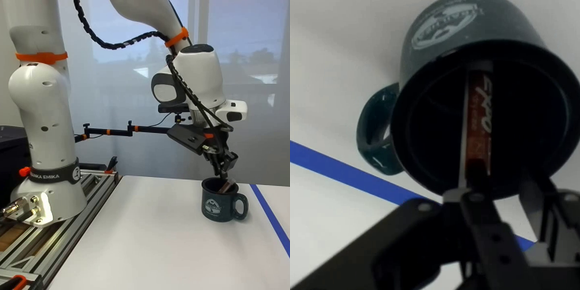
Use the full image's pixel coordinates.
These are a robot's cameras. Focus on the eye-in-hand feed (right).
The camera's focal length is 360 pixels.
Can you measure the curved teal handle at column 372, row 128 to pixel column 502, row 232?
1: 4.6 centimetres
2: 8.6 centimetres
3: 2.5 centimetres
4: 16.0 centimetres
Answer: 4
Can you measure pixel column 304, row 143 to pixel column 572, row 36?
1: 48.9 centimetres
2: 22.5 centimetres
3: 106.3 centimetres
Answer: 2
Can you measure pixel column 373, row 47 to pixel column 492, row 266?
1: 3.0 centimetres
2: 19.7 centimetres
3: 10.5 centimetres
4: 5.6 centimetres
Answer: 2
